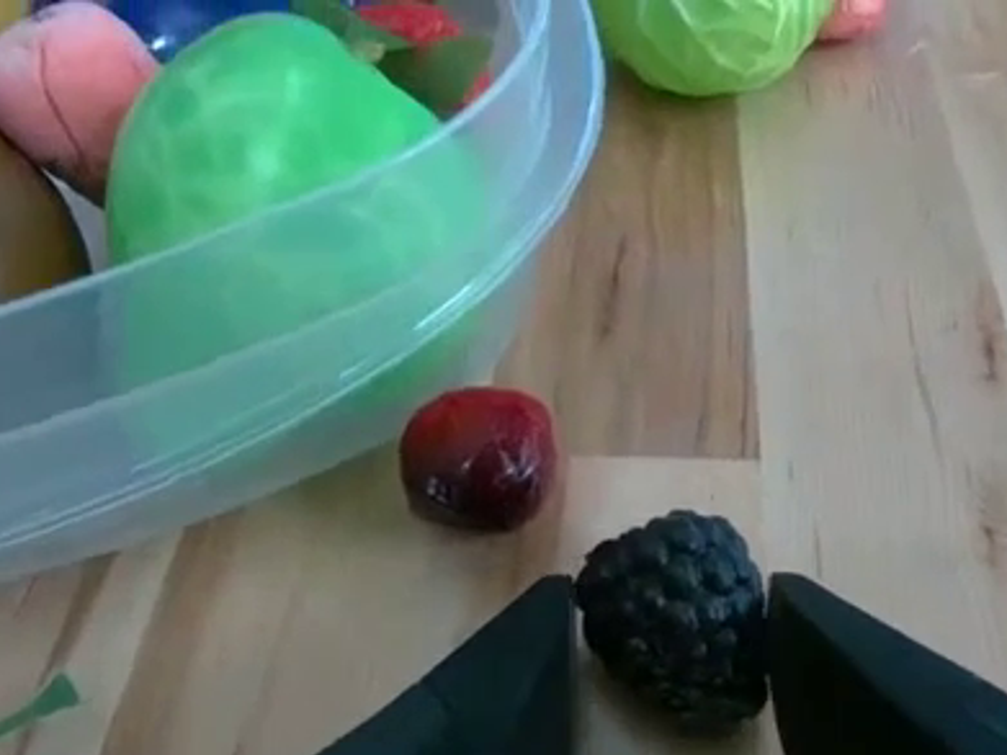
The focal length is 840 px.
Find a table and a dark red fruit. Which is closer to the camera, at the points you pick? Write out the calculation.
Table: pixel (1000, 338), depth ≈ 14.1 cm
Dark red fruit: pixel (477, 459), depth ≈ 11.4 cm
Comparison: 11.4 < 14.1
Closer: dark red fruit
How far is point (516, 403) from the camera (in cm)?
11.8
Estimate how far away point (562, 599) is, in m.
0.097
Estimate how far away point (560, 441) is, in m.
0.131
